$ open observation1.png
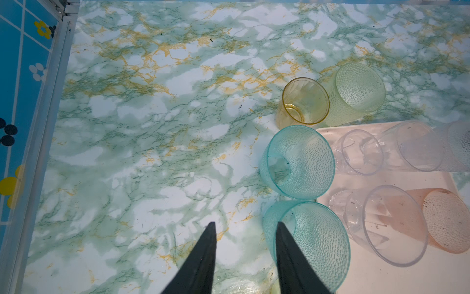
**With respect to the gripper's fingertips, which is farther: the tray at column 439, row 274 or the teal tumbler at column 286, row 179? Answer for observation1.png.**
tray

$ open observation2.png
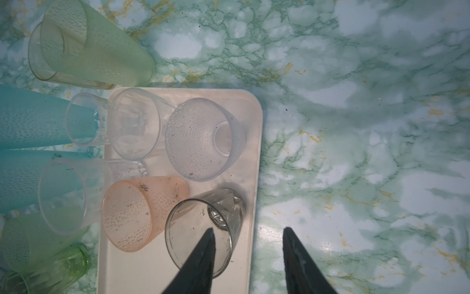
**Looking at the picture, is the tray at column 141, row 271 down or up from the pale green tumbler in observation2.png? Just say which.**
down

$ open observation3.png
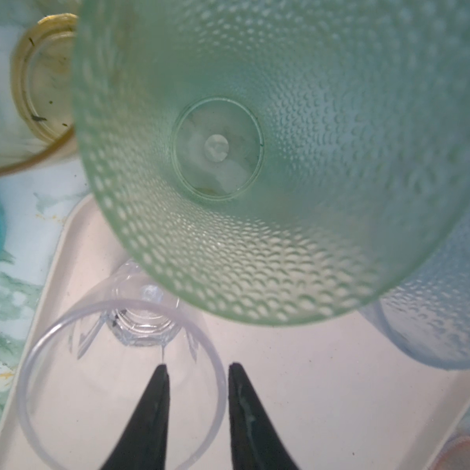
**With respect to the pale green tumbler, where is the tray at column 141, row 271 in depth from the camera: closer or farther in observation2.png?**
farther

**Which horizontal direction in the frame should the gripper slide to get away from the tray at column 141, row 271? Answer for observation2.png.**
right

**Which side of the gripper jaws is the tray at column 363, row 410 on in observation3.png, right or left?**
right

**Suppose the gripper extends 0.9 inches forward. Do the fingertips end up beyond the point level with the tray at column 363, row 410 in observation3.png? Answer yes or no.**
No.

